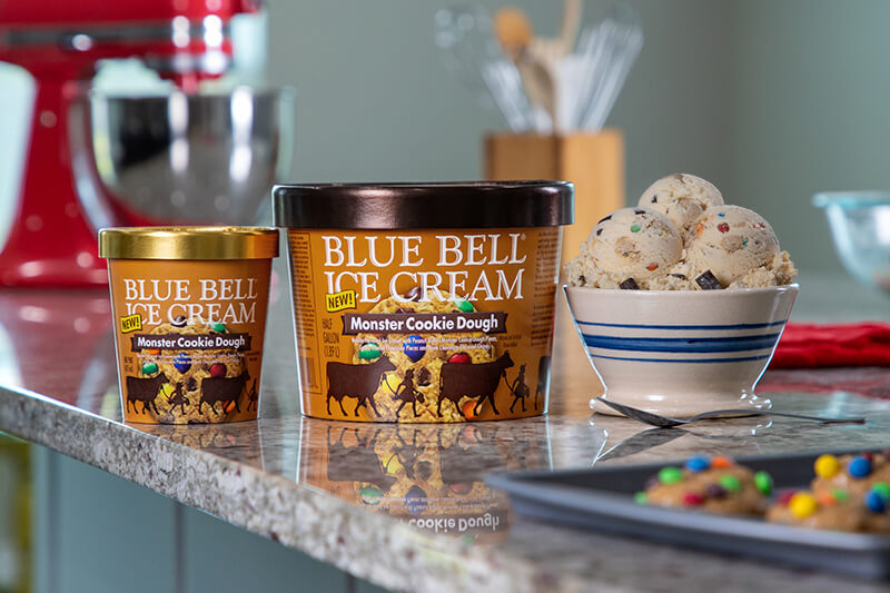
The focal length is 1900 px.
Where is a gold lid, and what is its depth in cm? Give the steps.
Pixel: (188, 243)
Endpoints: (99, 243), (277, 243)
Apparent size = 277 − 99 = 178 px
Real size ≈ 10.3 cm
Distance from the camera = focal length × real size / apparent size = 1900 × 10.3 / 178 = 109.9 cm
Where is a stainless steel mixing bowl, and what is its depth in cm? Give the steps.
Pixel: (179, 156)
Endpoints: (75, 165), (290, 145)
Apparent size = √((290 − 75)² + (165 − 145)²) = 216 px
Real size ≈ 22.8 cm
Distance from the camera = focal length × real size / apparent size = 1900 × 22.8 / 216 = 200.6 cm
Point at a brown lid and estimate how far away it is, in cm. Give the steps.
Pixel: (424, 204)
Endpoints: (275, 206), (573, 204)
Apparent size = √((573 − 275)² + (206 − 204)²) = 298 px
Real size ≈ 17.1 cm
Distance from the camera = focal length × real size / apparent size = 1900 × 17.1 / 298 = 109.0 cm
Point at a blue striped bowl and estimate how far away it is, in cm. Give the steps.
Pixel: (682, 344)
Endpoints: (582, 342), (775, 344)
Apparent size = √((775 − 582)² + (344 − 342)²) = 193 px
Real size ≈ 11.1 cm
Distance from the camera = focal length × real size / apparent size = 1900 × 11.1 / 193 = 109.3 cm
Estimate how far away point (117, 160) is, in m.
1.984
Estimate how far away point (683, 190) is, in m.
1.126
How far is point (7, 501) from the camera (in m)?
2.020
